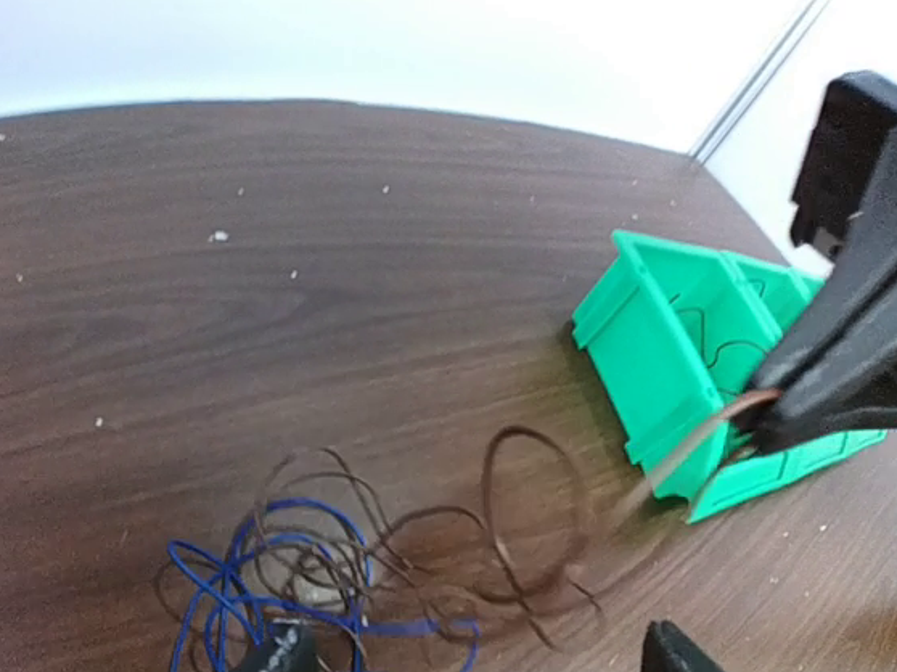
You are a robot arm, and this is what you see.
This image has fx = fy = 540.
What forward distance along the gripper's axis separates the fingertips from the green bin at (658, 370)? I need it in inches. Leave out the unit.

8.8

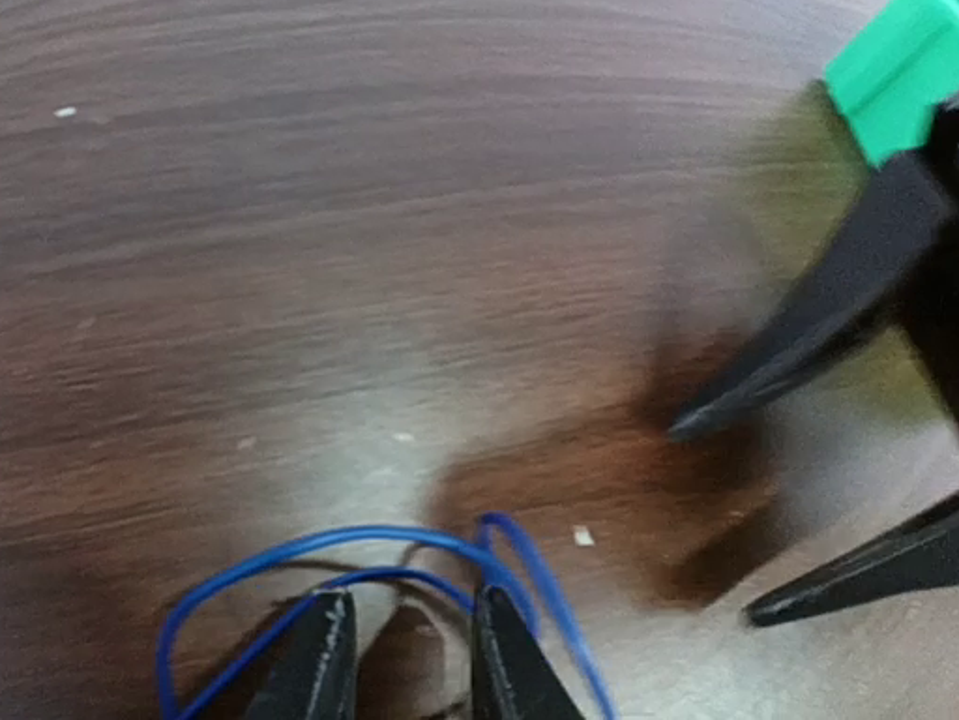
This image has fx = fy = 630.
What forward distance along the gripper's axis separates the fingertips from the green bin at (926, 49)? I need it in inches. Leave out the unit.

5.9

